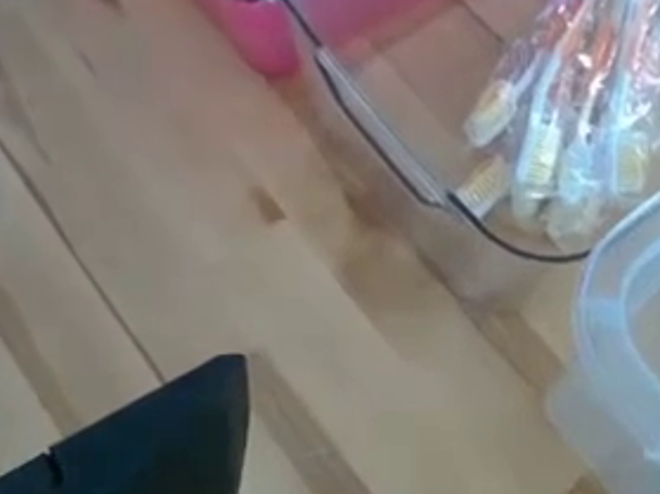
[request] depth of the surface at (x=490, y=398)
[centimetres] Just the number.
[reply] 32.8
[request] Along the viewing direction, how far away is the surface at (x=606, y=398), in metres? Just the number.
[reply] 0.189
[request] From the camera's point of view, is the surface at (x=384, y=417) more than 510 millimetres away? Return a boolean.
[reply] False
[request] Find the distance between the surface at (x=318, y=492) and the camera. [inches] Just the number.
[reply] 12.5
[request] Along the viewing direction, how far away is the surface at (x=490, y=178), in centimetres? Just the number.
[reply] 34.7
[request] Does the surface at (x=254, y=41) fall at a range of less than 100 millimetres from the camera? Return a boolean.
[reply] False
